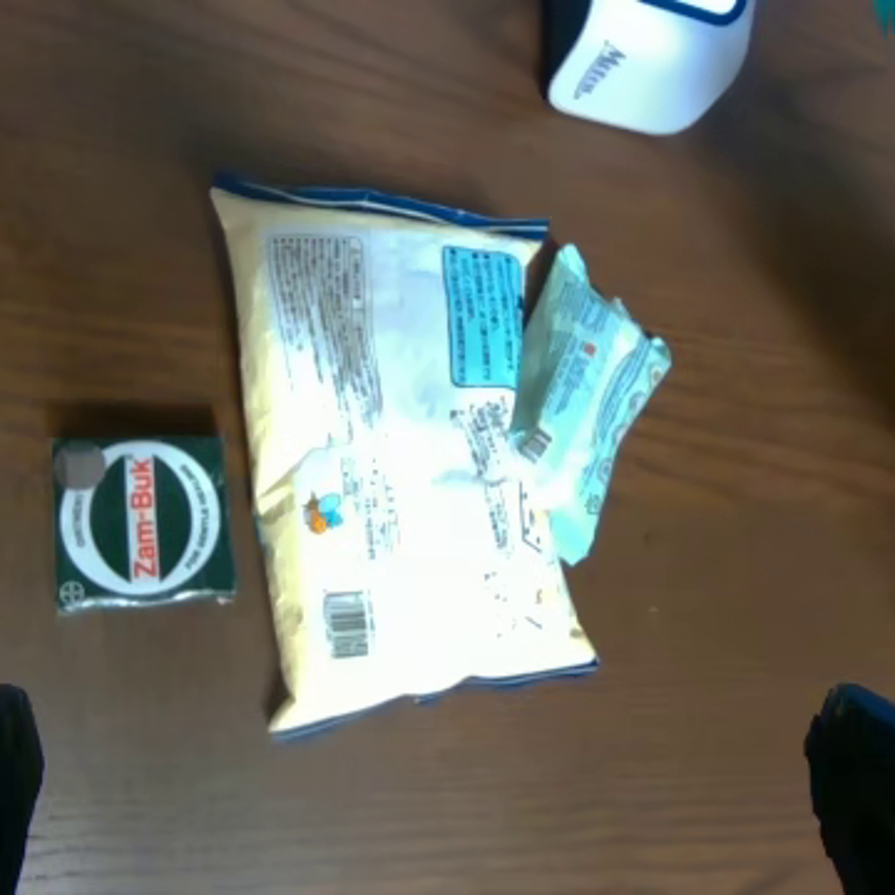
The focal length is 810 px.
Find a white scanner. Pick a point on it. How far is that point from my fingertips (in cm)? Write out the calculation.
Where the fingertips would meet: pixel (409, 734), depth ≈ 9.5 cm
White scanner: pixel (645, 53), depth ≈ 38.0 cm
Forward = object depth − fingertip depth = 38.0 − 9.5 = 28.5 cm
Right of the fingertips ≈ 10.9 cm
Down from the fingertips ≈ -22.1 cm
Straight-line distance = √(forward² + right² + down²) = √(28.5² + 10.9² + (-22.1)²) = 37.7 cm
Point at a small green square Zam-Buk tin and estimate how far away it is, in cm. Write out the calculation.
Location: (142, 486)
Edges: (55, 525), (226, 515)
Size in pixels = √((226 − 55)² + (525 − 515)²) = 171 px
Actual size ≈ 5.9 cm
Distance = focal length × actual size / size in pixels = 810 × 5.9 / 171 = 27.9 cm
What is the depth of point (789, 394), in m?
0.443
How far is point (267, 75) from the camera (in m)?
0.366
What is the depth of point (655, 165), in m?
0.436
